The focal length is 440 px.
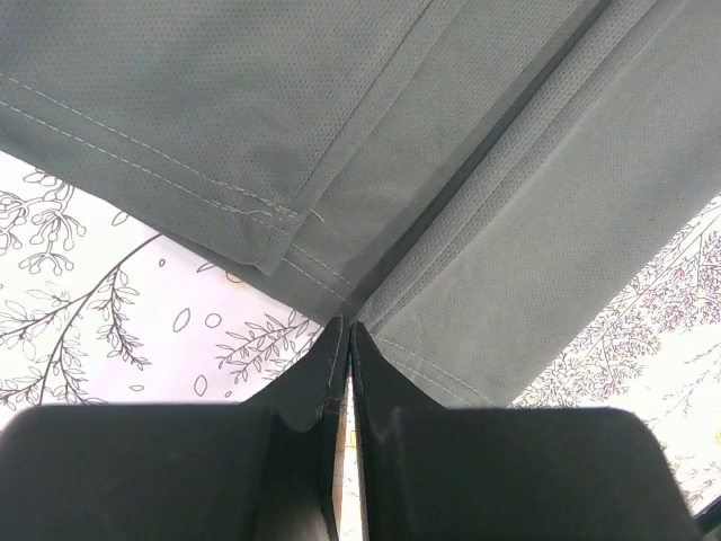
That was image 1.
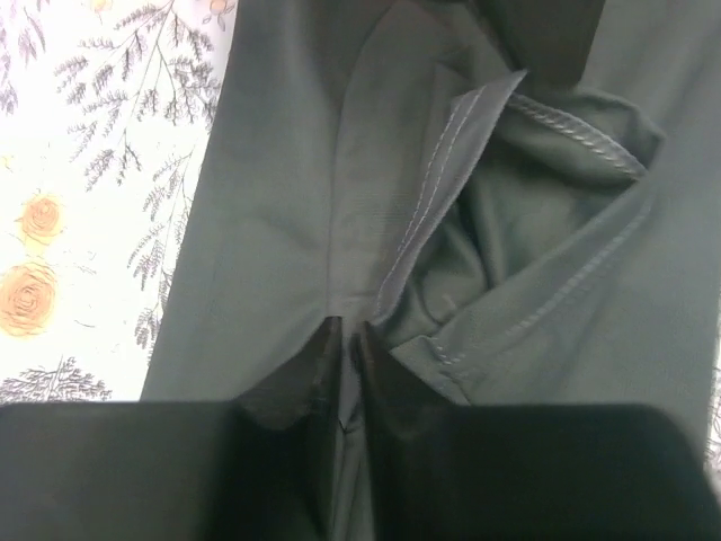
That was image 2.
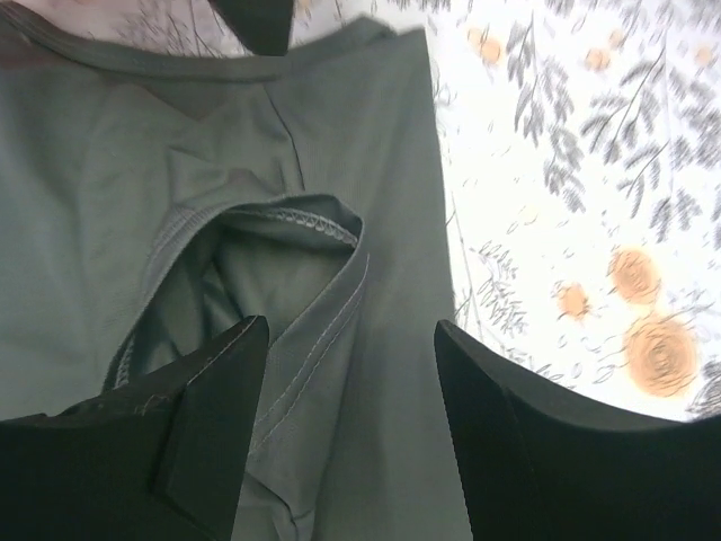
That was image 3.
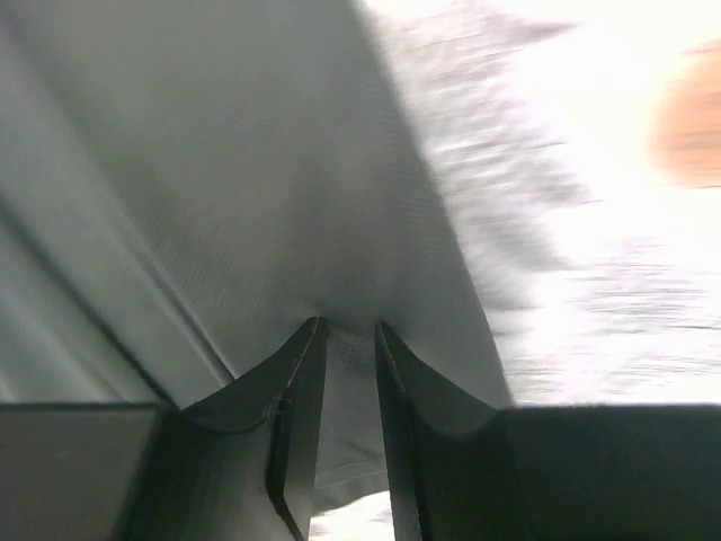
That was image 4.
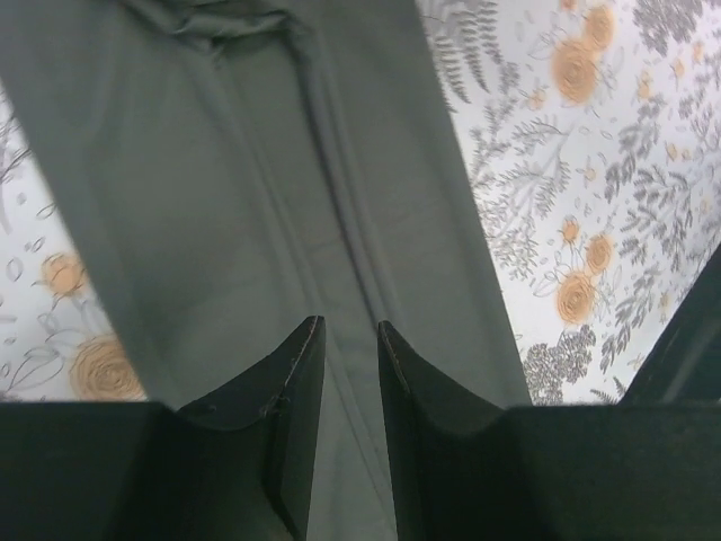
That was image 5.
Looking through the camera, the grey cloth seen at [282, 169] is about 250 millimetres away.
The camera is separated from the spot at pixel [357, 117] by 264 millimetres.
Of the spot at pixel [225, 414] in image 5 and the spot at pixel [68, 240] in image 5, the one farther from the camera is the spot at pixel [68, 240] in image 5.
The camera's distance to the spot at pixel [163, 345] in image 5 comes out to 235 millimetres.
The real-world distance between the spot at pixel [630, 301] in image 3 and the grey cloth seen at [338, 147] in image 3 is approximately 165 millimetres.
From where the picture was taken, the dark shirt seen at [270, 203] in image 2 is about 198 millimetres away.
